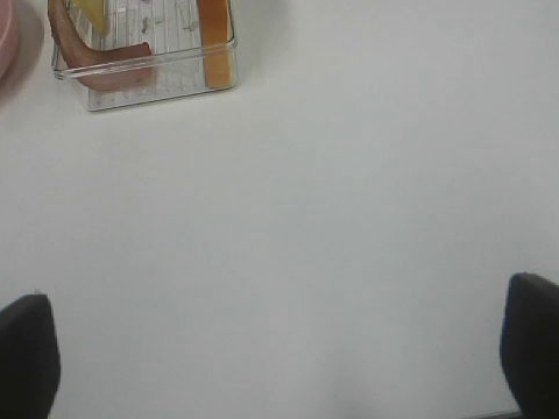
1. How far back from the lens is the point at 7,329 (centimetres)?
10 cm
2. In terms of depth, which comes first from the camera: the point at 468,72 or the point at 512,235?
the point at 512,235
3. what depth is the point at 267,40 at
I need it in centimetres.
47 cm
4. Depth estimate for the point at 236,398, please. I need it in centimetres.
33 cm
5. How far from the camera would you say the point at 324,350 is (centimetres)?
33 cm
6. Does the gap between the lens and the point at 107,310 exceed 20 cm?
yes
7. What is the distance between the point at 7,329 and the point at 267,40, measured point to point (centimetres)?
41 cm
